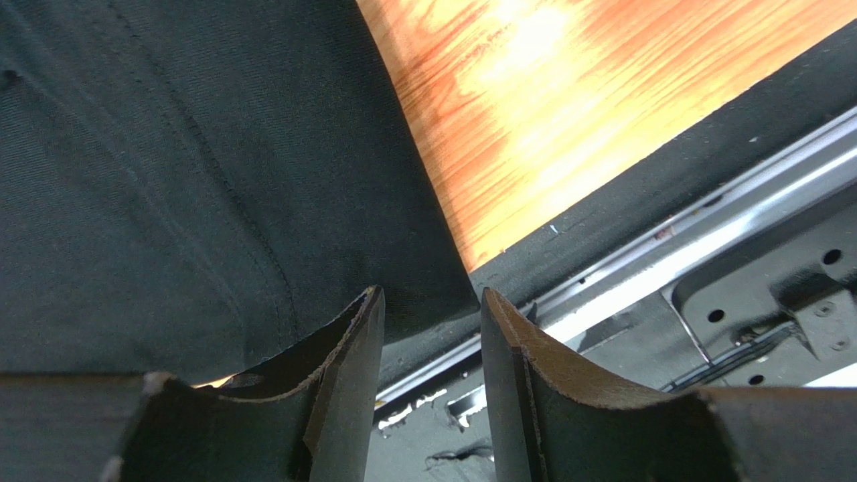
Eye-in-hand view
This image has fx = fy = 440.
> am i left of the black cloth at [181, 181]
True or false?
false
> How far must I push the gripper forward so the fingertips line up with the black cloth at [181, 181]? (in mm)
22
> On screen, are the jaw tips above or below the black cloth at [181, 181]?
below
